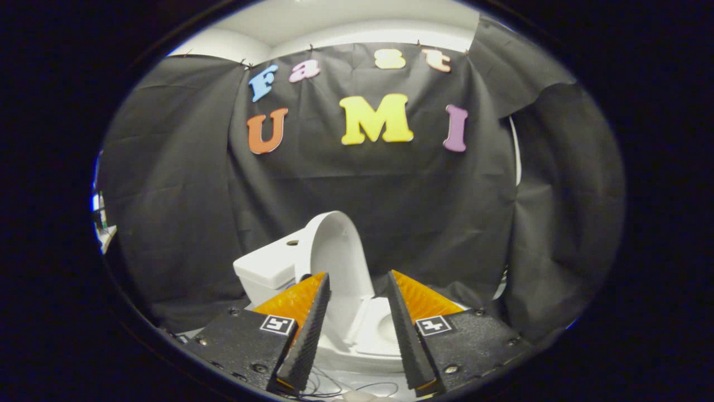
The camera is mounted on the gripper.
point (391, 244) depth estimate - 1093 millimetres
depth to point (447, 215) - 1008 millimetres
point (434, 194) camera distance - 991 millimetres
